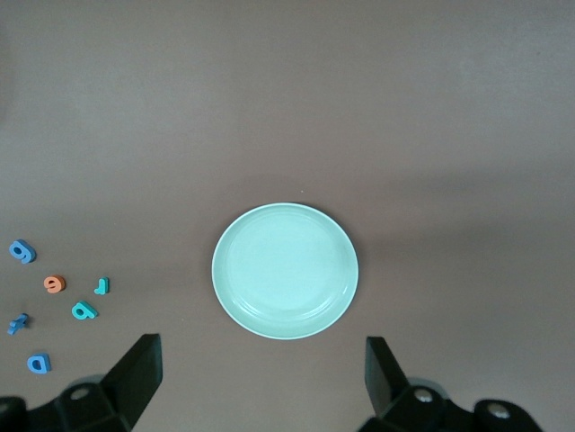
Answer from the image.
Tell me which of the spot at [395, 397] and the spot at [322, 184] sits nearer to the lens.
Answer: the spot at [395, 397]
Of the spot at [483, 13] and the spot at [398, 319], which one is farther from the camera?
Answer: the spot at [398, 319]
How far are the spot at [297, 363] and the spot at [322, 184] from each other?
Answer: 27.8 cm
